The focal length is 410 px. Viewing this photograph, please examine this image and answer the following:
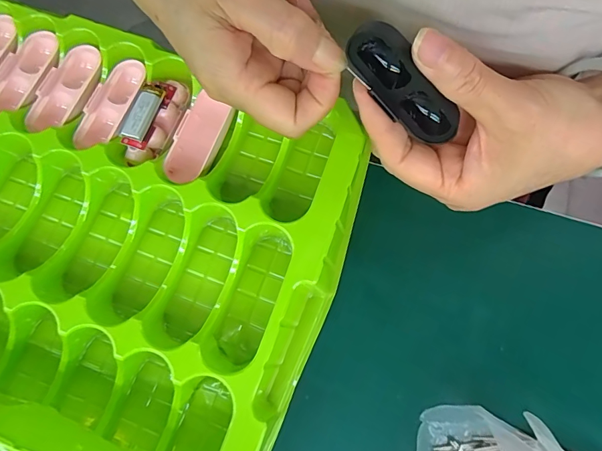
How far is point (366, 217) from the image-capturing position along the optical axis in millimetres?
238

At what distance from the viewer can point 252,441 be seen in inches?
7.51

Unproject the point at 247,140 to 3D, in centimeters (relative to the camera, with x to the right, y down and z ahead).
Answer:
(-3.2, -5.3, 25.0)

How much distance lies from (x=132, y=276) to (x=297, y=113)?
0.427 ft

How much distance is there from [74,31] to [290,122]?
0.525 ft

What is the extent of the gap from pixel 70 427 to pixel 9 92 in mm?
194

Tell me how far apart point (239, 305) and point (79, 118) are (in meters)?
0.147

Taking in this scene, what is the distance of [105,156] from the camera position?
0.226 meters

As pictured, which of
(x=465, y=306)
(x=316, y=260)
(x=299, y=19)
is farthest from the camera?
(x=465, y=306)

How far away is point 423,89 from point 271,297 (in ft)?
0.434

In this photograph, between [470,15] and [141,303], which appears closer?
[470,15]

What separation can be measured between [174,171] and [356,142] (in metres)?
0.106

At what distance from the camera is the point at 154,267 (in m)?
0.235

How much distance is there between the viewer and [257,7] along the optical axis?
0.522 feet

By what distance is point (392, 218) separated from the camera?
0.786ft

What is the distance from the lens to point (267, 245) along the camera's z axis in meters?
0.236

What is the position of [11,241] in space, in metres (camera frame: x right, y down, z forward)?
(-0.158, 0.007, 0.233)

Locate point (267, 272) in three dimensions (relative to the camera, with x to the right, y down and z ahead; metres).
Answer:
(-0.018, 0.024, 0.232)

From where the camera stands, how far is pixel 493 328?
8.82 inches

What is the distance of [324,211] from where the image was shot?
0.211 metres

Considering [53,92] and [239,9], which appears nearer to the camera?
[239,9]

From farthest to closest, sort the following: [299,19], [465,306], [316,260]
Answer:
[465,306] > [316,260] > [299,19]

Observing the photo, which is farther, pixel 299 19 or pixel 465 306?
pixel 465 306
